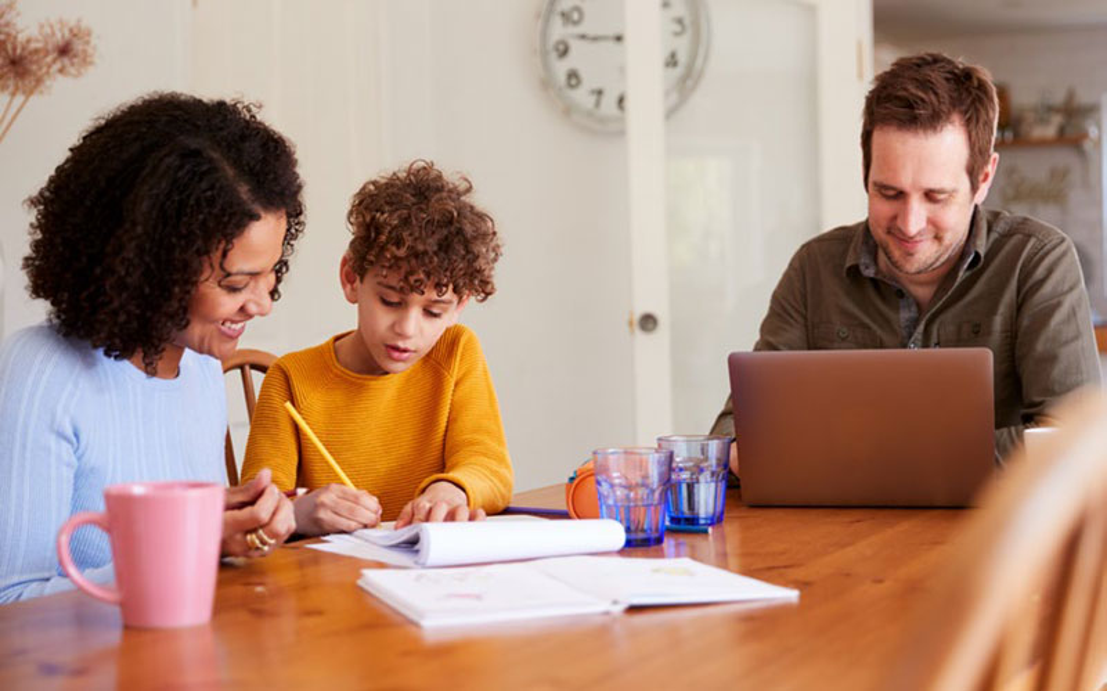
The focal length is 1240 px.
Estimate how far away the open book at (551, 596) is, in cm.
95.8
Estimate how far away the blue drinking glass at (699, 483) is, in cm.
128.6
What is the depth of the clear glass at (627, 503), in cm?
121.0
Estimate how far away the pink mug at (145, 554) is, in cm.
86.3
